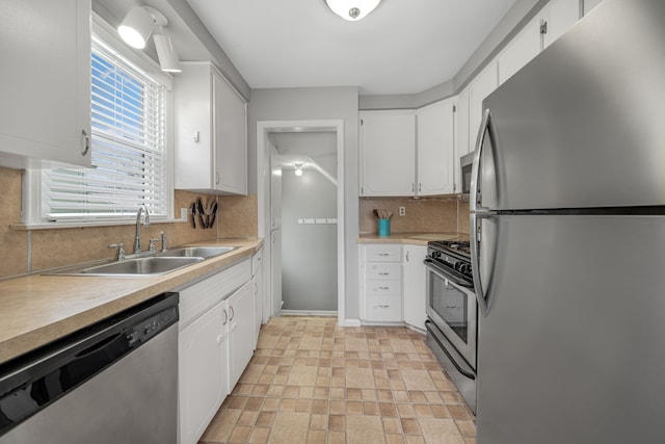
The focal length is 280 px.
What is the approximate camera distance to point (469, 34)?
6.79 ft

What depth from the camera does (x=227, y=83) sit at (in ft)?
7.77

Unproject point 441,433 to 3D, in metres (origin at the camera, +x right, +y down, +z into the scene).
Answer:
(0.58, 1.12, 1.50)

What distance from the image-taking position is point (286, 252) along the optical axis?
4547mm

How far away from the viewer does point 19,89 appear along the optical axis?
2.66 feet

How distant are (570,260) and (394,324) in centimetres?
240

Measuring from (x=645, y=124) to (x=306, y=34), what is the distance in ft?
6.80

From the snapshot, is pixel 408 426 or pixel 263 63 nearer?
pixel 408 426

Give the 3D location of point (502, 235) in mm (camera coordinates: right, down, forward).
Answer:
(561, 45, 933)

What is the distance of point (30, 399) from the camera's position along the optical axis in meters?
0.57

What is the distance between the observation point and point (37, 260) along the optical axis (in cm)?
119

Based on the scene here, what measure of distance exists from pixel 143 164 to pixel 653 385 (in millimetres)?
2375

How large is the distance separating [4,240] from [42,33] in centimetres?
77

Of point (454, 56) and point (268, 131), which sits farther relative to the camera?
point (268, 131)

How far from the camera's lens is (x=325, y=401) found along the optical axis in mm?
1738

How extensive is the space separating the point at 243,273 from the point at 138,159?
100cm

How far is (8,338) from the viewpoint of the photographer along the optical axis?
560mm

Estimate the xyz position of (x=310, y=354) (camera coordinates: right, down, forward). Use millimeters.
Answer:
(-186, 1097, 2348)

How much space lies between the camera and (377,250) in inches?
111

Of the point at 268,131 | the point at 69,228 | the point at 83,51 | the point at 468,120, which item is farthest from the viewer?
the point at 268,131

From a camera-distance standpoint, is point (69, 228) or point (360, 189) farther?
point (360, 189)

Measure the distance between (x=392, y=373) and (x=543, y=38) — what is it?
89.8 inches

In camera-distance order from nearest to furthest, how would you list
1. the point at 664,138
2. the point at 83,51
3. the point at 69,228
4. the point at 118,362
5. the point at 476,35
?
the point at 664,138 < the point at 118,362 < the point at 83,51 < the point at 69,228 < the point at 476,35
